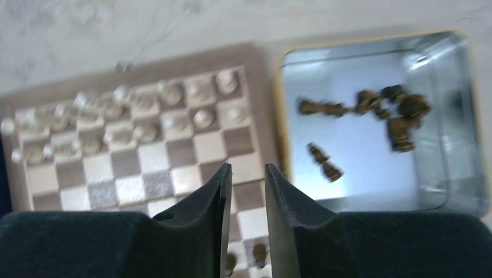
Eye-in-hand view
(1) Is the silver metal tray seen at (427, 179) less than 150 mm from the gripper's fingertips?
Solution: no
